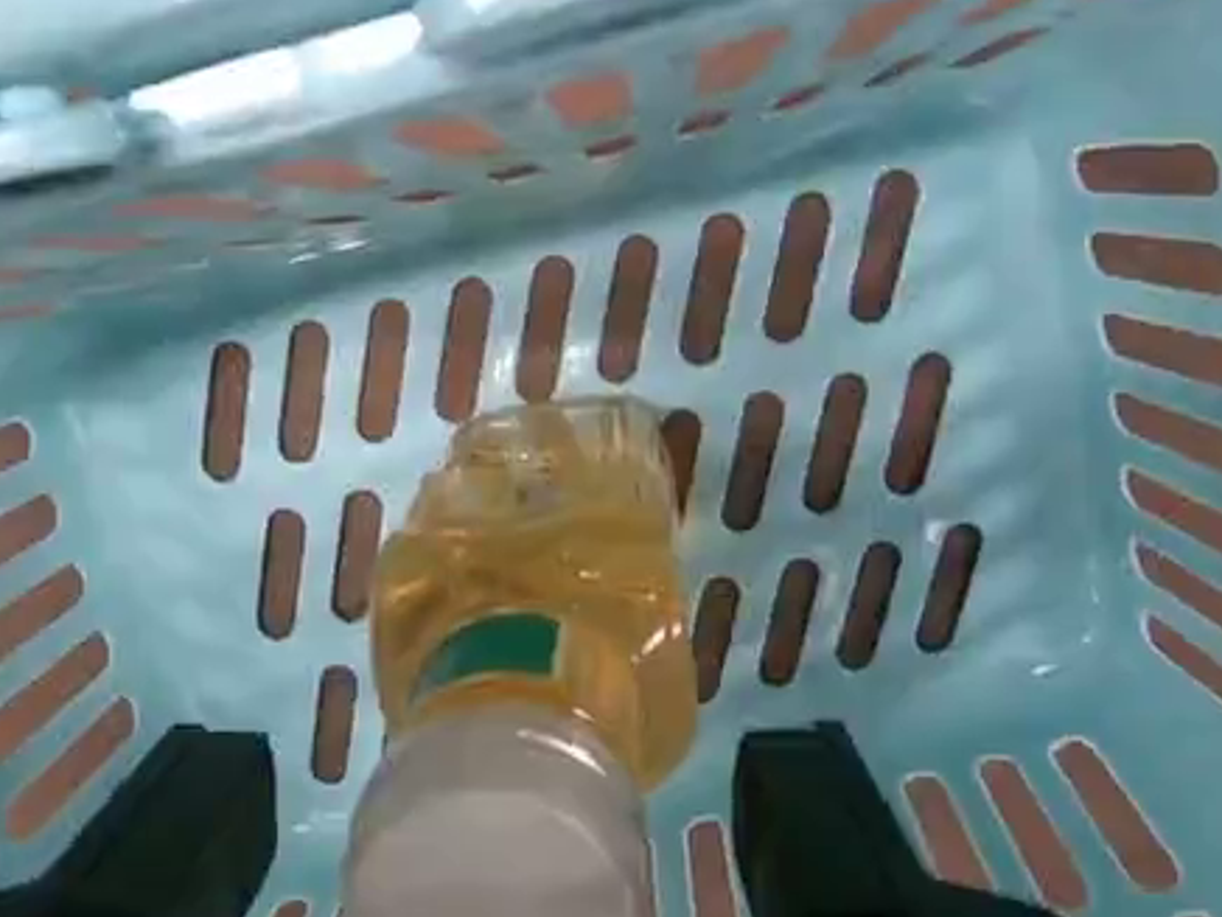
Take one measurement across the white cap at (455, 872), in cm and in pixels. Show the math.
Real span: about 3.7 cm
Opposite edges: (346, 872), (646, 872)
Span in pixels = 646 - 346 = 300 px
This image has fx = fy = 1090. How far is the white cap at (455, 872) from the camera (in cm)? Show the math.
Distance = focal length * real span / span in pixels = 1090 * 3.7 / 300 = 13.4 cm
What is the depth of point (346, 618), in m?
0.299
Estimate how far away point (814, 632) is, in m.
0.296
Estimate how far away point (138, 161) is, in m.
0.109
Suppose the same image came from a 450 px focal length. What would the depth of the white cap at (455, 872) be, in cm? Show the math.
Distance = focal length * real span / span in pixels = 450 * 3.7 / 300 = 5.5 cm
